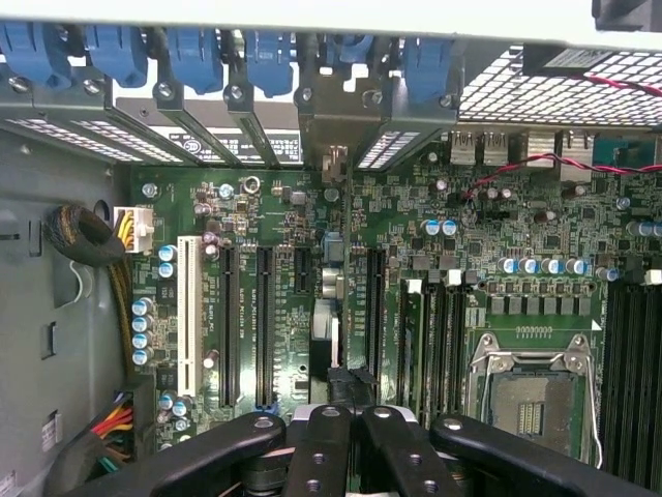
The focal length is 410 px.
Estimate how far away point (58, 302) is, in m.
0.173
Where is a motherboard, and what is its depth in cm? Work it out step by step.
Pixel: (435, 282)
Opposite edges: (134, 284), (607, 302)
Span in the image = √((607 − 134)² + (302 − 284)²) = 473 px
Physical span ≈ 27.3 cm
Distance = focal length × physical span / span in the image = 410 × 27.3 / 473 = 23.7 cm
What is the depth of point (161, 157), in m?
0.200
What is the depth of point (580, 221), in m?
0.236
